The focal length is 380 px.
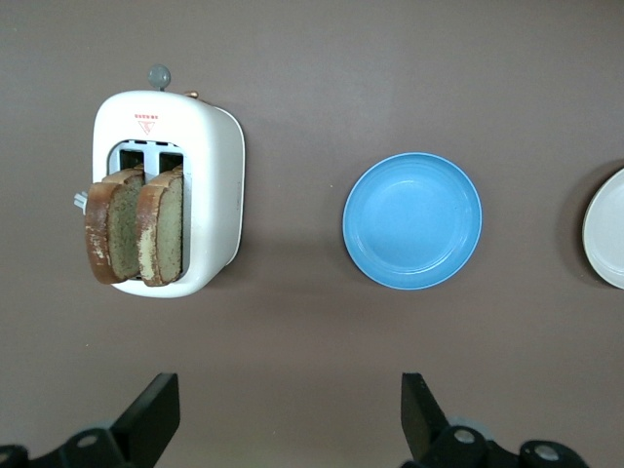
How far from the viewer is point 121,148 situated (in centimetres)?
39.1

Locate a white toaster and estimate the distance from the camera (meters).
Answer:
[210,195], 0.405 meters

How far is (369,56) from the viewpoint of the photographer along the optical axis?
517mm

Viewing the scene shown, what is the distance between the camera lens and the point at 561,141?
1.761 ft

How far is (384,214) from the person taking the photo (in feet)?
1.823

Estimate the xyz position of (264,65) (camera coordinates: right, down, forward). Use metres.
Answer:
(-0.070, -0.239, 0.521)

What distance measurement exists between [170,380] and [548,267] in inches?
23.49

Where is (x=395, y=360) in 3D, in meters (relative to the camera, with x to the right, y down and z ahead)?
(0.129, 0.196, 0.606)

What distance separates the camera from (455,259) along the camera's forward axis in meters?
0.556

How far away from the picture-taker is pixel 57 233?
0.572 metres

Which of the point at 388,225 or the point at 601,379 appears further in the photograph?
the point at 601,379

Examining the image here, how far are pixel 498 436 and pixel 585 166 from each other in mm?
455

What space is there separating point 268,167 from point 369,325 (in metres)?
0.288

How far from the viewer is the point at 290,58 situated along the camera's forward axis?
1.700 ft

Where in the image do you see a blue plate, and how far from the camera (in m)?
(413, 221), 0.557 m

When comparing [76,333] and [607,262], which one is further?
[76,333]

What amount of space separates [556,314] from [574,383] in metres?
0.128

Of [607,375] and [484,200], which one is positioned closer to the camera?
[484,200]

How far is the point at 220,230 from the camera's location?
1.447 ft
